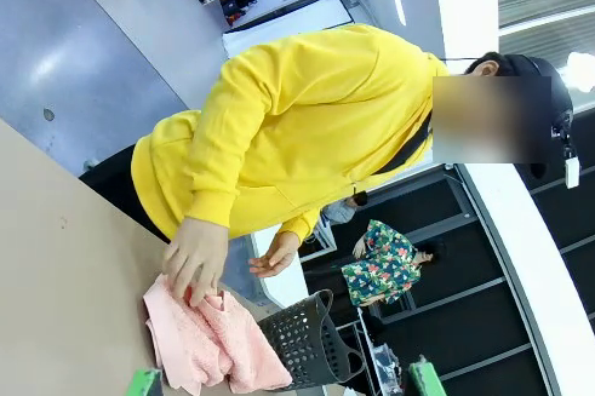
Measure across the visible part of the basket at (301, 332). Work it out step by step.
Real size: about 20.8 cm
Opposite edges: (288, 308), (324, 384)
Apparent size = sqrt((324 - 288)^2 + (384 - 308)^2) = 84 px
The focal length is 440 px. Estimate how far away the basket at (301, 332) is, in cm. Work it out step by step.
Distance = focal length * real size / apparent size = 440 * 20.8 / 84 = 109.0 cm
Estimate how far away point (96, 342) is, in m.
0.570
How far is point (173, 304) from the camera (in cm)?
74.0
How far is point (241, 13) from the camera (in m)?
5.086
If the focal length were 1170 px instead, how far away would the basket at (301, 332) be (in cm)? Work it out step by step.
Distance = focal length * real size / apparent size = 1170 * 20.8 / 84 = 289.7 cm
